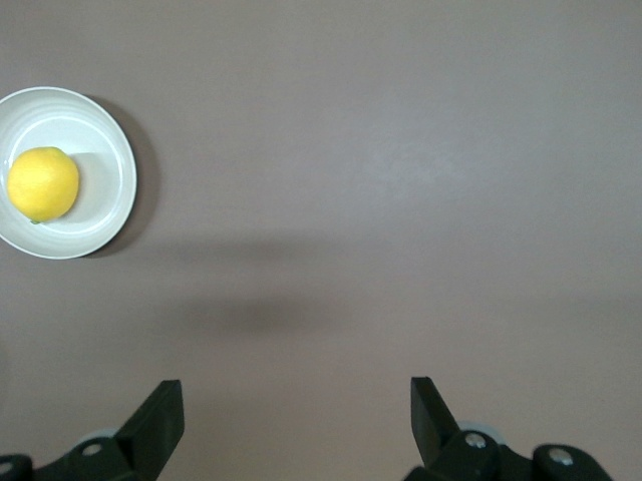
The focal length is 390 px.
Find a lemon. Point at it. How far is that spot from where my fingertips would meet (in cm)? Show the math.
Where the fingertips would meet: pixel (297, 383), depth: about 16.4 cm
Lemon: pixel (43, 183), depth: about 41.4 cm
Ahead = object depth - fingertip depth = 41.4 - 16.4 = 25.0 cm
Right of the fingertips: about -29.1 cm
Down from the fingertips: about -12.3 cm
Straight-line distance = sqrt(ahead^2 + right^2 + down^2) = sqrt(25.0^2 + (-29.1)^2 + (-12.3)^2) = 40.3 cm
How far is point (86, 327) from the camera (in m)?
0.484
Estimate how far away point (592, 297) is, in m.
0.461
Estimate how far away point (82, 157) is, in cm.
45.5
